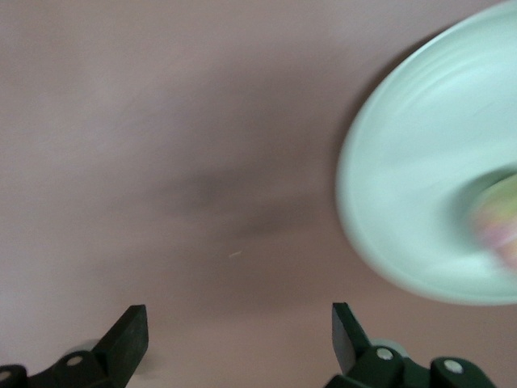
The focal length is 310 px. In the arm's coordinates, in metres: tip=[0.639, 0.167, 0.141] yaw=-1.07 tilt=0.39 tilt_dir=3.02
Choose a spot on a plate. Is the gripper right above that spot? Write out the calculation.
Plate: at (431, 139)
Where the gripper would land: (282, 195)
Gap right in the picture ≈ 0.116 m
Gap up in the picture ≈ 0.060 m
Picture right, in the arm's axes = (cos(yaw), sin(yaw)) = (cos(-1.07), sin(-1.07)) = (0.480, -0.877)
Picture up, in the arm's axes = (-sin(yaw), cos(yaw)) = (0.877, 0.480)
Move = gap right * picture right + gap up * picture up = 0.116 * (0.480, -0.877) + 0.060 * (0.877, 0.480) = (0.108, -0.073) m
Goal = tip + move = (0.639, 0.167) + (0.108, -0.073) = (0.747, 0.094) m
Length of the move = sqrt(0.108^2 + (-0.073)^2) = 0.130 m
Lined up (within 0.02 m)? 0.130 >= 0.02, so no
